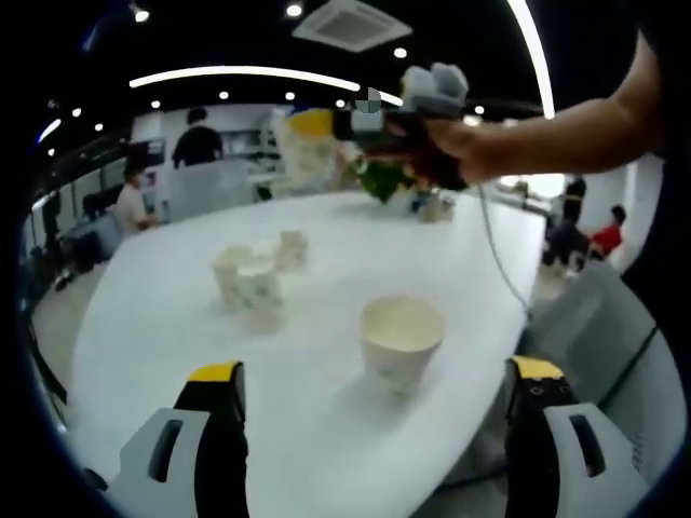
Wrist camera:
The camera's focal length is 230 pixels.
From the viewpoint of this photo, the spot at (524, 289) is 41.1 cm away.
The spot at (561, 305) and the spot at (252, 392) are 42.3 cm apart.
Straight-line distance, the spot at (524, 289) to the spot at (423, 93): 42.4 cm.
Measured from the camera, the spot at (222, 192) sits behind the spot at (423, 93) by 75.2 cm.
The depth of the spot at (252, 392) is 19.2 cm.
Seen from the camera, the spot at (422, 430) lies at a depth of 17.0 cm.
